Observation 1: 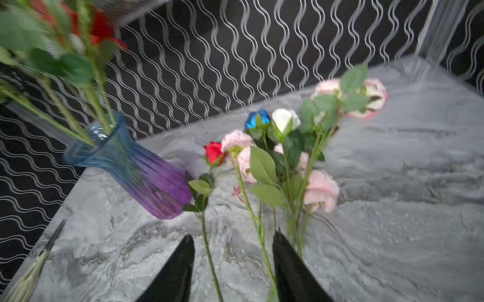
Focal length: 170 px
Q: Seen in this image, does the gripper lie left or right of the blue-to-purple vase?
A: Right
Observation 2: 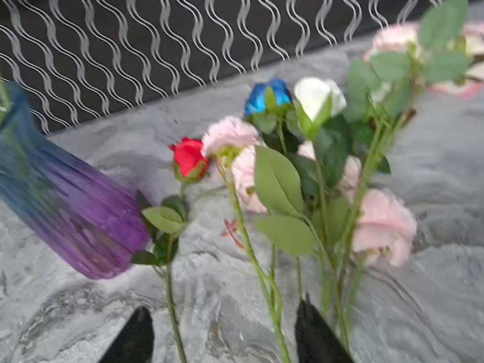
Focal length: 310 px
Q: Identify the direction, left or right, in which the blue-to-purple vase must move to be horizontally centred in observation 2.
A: Right
